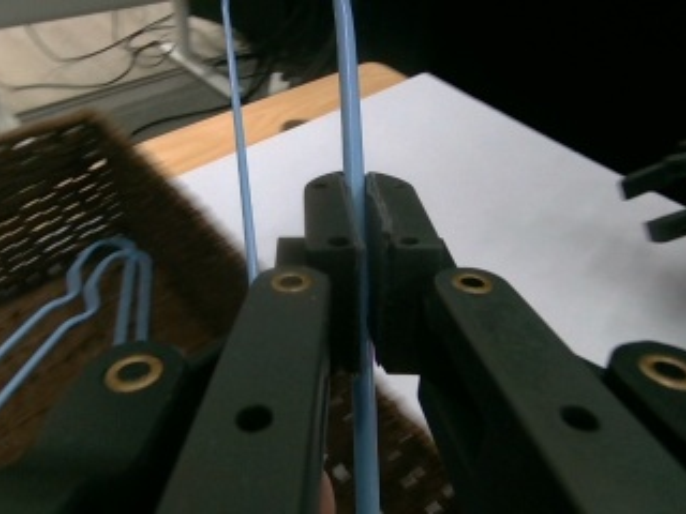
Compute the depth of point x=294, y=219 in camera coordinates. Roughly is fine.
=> 18 in
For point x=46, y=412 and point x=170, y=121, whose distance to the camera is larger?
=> point x=170, y=121
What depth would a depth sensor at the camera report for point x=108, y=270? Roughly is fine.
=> 14 in
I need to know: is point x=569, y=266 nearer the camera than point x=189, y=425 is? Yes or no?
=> no
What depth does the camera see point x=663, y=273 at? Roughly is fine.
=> 19 in
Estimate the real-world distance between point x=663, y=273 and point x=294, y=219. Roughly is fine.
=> 15 in
